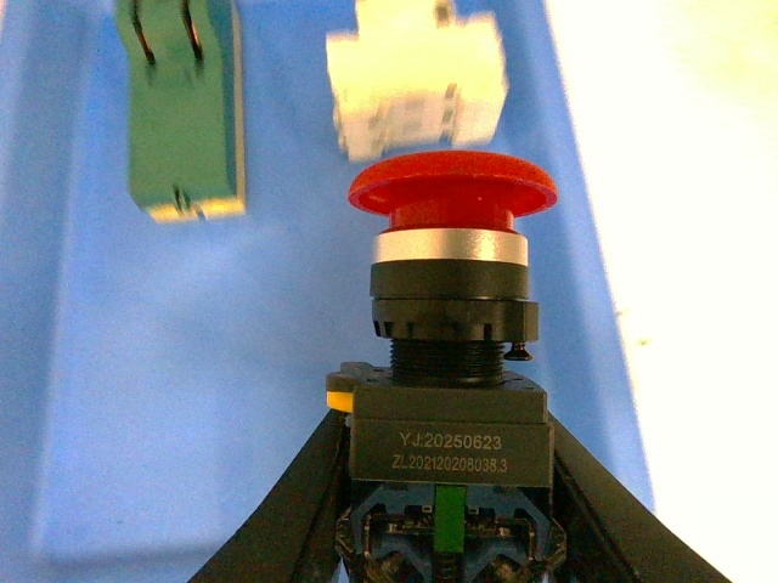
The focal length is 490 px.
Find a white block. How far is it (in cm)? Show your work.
Position in the image: (418, 86)
Edges: (330, 84), (505, 61)
Apparent size = sqrt((505 - 330)^2 + (84 - 61)^2) = 177 px
True size ≈ 7.5 cm
Depth = focal length * true size / apparent size = 490 * 7.5 / 177 = 20.8 cm
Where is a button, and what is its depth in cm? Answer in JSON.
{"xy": [454, 243], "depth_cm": 7.8}
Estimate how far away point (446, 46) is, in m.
0.207
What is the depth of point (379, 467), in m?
0.074
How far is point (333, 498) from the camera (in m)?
0.072
